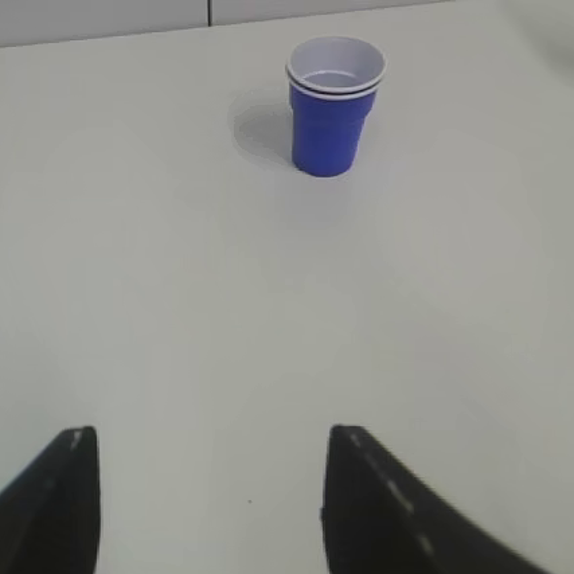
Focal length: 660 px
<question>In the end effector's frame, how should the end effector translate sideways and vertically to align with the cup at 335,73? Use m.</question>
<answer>0.094 m to the right, 0.054 m up</answer>
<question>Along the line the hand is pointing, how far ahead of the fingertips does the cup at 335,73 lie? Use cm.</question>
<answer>41.0 cm</answer>
